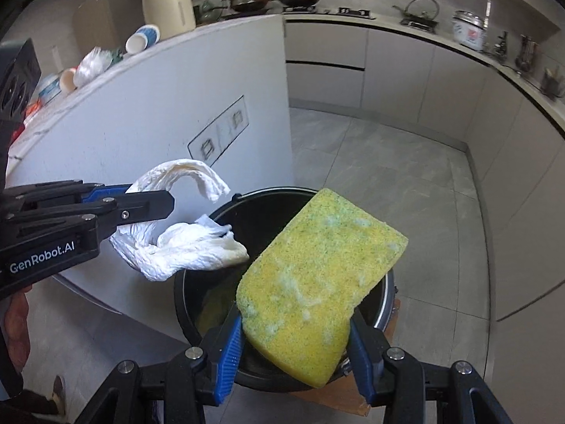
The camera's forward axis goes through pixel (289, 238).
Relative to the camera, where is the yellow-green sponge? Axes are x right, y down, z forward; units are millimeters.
14, 19, 112

